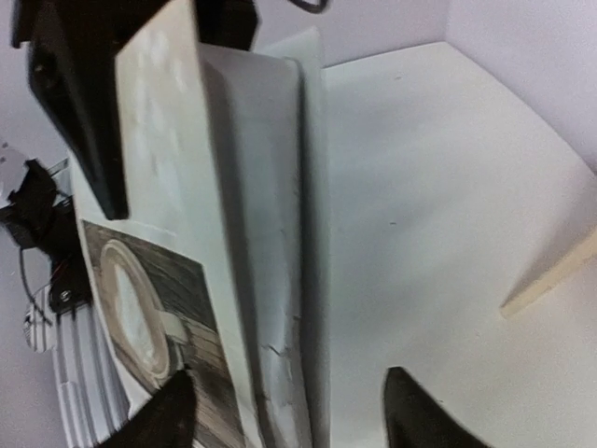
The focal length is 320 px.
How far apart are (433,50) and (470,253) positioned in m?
0.46

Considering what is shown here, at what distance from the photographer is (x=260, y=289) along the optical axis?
0.256 feet

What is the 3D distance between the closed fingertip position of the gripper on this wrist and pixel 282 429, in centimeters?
1.4

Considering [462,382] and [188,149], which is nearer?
[188,149]

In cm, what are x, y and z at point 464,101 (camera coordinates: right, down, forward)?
(29.1, -20.8, 46.2)

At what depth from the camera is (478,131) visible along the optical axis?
422 millimetres

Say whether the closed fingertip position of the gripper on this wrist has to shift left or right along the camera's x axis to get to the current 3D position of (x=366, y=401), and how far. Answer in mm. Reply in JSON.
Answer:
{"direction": "right", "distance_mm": 70}

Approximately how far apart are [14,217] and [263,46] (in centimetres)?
44.7

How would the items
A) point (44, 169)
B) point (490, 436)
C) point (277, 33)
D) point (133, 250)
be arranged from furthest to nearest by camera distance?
point (277, 33) → point (44, 169) → point (490, 436) → point (133, 250)

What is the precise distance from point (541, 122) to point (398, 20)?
0.33 meters

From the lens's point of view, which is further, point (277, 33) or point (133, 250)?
point (277, 33)

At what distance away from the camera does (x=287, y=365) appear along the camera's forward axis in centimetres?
8.1

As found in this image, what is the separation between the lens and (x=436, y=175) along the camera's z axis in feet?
1.27

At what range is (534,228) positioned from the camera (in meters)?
0.33

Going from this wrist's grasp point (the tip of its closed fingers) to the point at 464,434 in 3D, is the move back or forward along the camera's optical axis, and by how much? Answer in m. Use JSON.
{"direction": "back", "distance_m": 0.038}

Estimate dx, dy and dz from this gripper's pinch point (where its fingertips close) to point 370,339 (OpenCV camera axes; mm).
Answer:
(78, 61, 203)

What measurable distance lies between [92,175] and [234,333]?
0.07 metres

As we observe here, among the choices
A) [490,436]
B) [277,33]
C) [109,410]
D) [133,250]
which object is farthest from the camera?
[277,33]

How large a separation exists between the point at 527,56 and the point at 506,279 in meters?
0.41

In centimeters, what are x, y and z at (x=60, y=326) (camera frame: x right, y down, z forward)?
(-30.5, 13.3, 33.1)

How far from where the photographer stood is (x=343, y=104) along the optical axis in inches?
19.06

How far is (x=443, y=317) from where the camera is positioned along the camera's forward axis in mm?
295

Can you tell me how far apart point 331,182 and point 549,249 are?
11.75 inches

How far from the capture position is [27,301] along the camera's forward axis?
0.36 metres

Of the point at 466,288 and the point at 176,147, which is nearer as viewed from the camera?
the point at 176,147

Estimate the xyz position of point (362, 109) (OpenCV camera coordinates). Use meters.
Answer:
(0.110, -0.180, 0.472)

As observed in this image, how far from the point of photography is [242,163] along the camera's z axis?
76 mm
